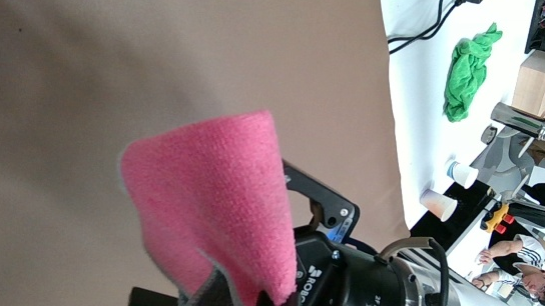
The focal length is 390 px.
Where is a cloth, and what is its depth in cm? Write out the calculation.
Position in the image: (468, 72)
Opposite edges: (449, 120), (481, 33)
Apparent size = sqrt((481 - 449)**2 + (120 - 33)**2) = 93 px
Real size ~ 21.3 cm
Depth = focal length * real size / apparent size = 390 * 21.3 / 93 = 89.3 cm
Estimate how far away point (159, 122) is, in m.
0.457
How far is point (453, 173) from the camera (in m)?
1.143
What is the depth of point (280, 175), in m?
0.155
